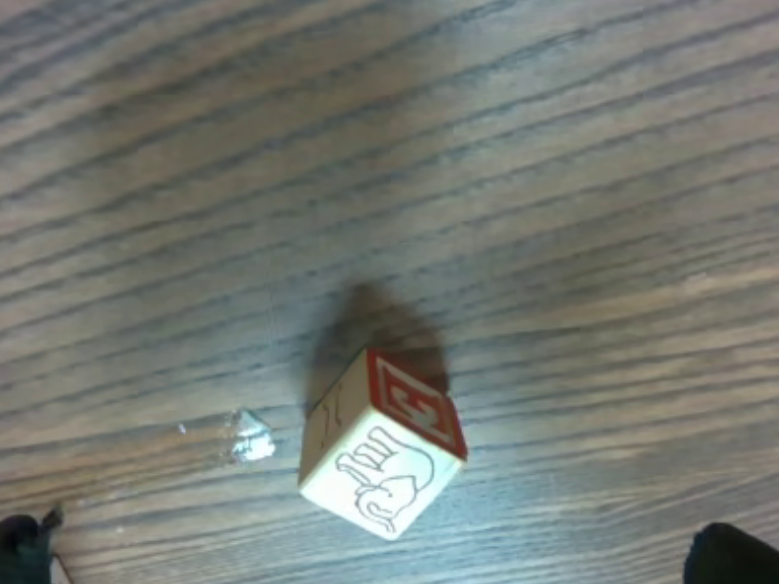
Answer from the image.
Edge to edge, how wide is the cube at 383,442? -> 1.5in
How far into the scene is the cube at 383,442, counting from the camera? -> 5.8in
